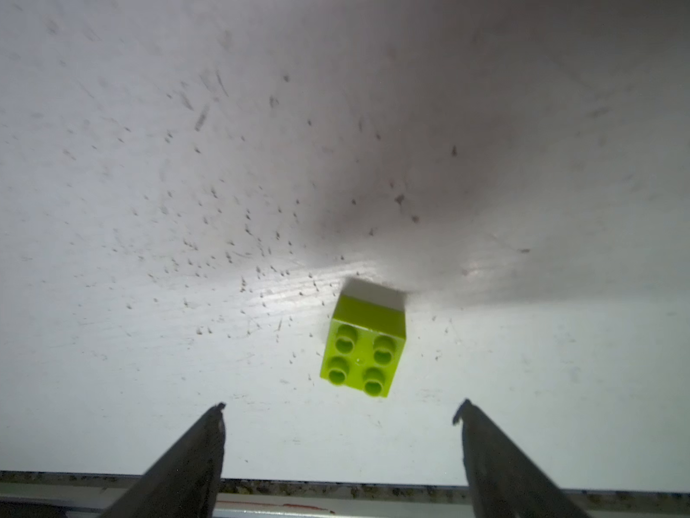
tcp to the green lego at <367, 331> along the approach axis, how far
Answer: 3.2 centimetres
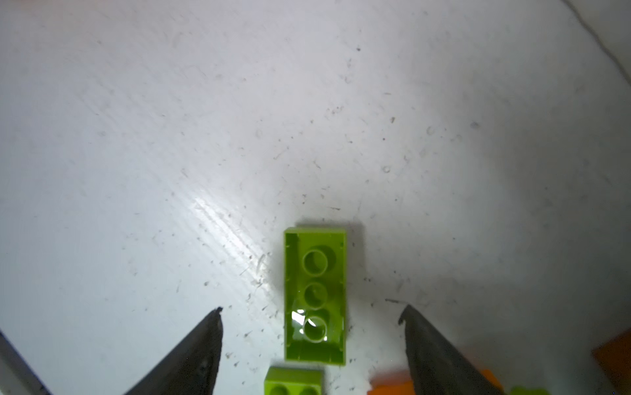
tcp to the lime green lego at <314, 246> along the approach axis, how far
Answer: 2.9 centimetres
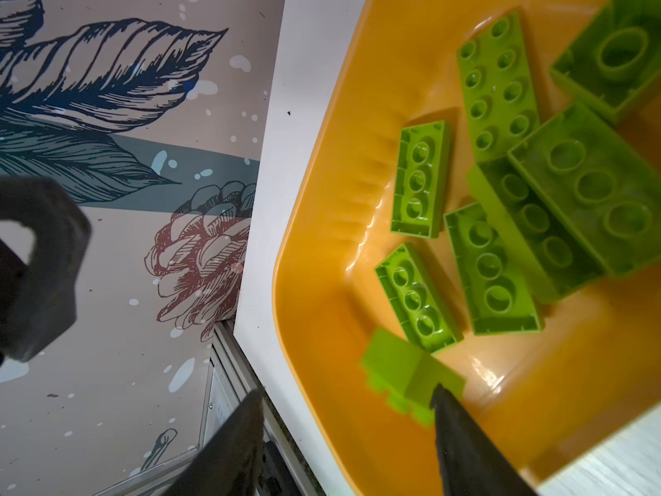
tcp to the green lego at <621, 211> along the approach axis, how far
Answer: 3.7 centimetres
